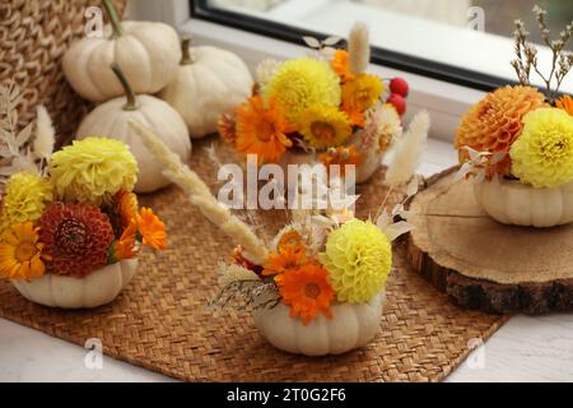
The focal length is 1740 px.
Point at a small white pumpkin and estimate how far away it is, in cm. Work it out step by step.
Location: (147, 116)
Edge pixels: (106, 102), (185, 161)
Size in pixels = sqrt((185 - 106)^2 + (161 - 102)^2) = 99 px
Physical size: about 8.0 cm
Distance = focal length * physical size / size in pixels = 1740 * 8.0 / 99 = 140.6 cm
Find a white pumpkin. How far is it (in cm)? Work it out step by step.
Location: (322, 328)
Edge pixels: (261, 333), (380, 321)
Size in pixels = sqrt((380 - 261)^2 + (333 - 321)^2) = 120 px
Physical size: about 8.2 cm
Distance = focal length * physical size / size in pixels = 1740 * 8.2 / 120 = 118.9 cm
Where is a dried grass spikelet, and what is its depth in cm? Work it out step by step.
Location: (203, 196)
Edge pixels: (130, 121), (265, 260)
Size in pixels = sqrt((265 - 130)^2 + (260 - 121)^2) = 194 px
Physical size: about 12.9 cm
Distance = focal length * physical size / size in pixels = 1740 * 12.9 / 194 = 115.7 cm
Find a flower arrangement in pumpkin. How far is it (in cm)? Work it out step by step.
Location: (306, 242)
Edge pixels: (206, 217), (410, 227)
Size in pixels = sqrt((410 - 206)^2 + (227 - 217)^2) = 204 px
Physical size: about 13.9 cm
Distance = focal length * physical size / size in pixels = 1740 * 13.9 / 204 = 118.6 cm
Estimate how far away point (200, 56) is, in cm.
151.9
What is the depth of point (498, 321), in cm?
125.9
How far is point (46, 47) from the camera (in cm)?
142.8
